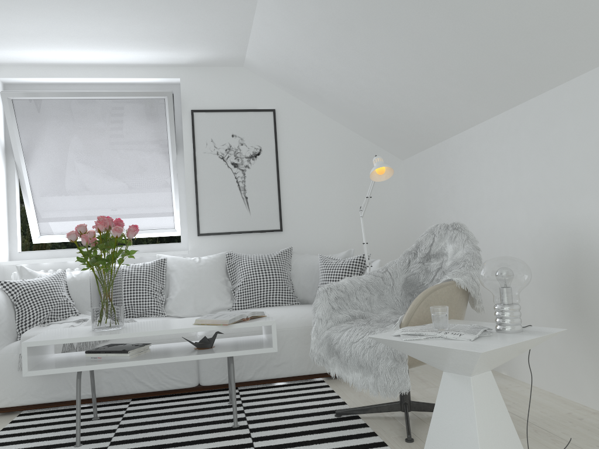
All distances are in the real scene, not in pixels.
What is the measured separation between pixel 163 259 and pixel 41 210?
138 cm

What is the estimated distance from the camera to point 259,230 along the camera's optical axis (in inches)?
175

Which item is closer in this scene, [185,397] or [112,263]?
[112,263]

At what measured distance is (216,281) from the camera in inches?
151

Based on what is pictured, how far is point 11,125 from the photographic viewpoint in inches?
163

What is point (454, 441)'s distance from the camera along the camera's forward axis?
6.05 feet

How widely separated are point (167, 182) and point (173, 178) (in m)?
0.08

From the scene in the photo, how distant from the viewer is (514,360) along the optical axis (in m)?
3.17

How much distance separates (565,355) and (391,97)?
6.57ft

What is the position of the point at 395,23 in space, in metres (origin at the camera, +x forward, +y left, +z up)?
(2.85, -0.53, 1.10)

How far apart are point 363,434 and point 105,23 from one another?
3058 mm

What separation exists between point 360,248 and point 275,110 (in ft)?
4.68

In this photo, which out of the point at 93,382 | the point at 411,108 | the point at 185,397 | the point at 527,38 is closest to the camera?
the point at 527,38

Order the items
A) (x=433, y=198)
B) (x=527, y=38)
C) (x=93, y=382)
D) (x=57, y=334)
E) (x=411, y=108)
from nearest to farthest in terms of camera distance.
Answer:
(x=527, y=38) → (x=57, y=334) → (x=93, y=382) → (x=411, y=108) → (x=433, y=198)

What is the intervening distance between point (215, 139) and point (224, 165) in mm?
237

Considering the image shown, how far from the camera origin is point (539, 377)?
116 inches

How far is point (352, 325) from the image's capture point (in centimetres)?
253

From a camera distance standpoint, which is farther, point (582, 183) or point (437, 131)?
point (437, 131)

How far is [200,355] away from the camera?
2.58 meters

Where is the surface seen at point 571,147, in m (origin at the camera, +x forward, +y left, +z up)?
(2.60, -1.36, 0.39)

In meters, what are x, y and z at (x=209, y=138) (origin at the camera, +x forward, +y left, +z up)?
(4.41, 0.76, 0.73)

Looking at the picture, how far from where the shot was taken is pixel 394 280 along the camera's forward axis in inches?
114

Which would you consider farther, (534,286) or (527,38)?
(534,286)
